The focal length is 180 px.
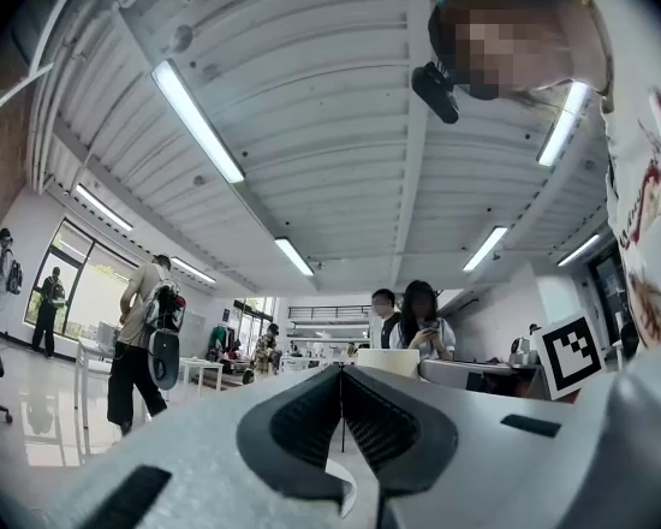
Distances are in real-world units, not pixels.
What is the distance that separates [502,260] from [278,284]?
18.511 ft

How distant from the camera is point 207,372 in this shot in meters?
3.844

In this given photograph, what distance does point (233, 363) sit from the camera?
481.9 centimetres

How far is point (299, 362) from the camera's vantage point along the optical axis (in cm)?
369.9

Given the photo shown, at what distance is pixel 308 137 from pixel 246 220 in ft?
5.349

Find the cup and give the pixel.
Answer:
[387,361]

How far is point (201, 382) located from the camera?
269.9 centimetres

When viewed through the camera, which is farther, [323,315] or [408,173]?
[323,315]

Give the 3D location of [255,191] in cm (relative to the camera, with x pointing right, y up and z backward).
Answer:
(-97.0, 94.8, -220.7)

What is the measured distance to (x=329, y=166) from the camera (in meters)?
1.890

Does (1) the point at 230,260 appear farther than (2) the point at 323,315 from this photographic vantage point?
No

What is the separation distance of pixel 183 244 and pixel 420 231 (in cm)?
432.1

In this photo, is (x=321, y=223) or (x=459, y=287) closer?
(x=321, y=223)

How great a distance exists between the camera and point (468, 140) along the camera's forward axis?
4.532ft

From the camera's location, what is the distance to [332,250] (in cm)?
338.8

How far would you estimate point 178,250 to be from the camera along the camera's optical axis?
3.434 meters

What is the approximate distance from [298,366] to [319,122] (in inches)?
167.13

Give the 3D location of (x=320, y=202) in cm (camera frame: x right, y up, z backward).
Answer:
(-13.8, 82.4, -236.3)
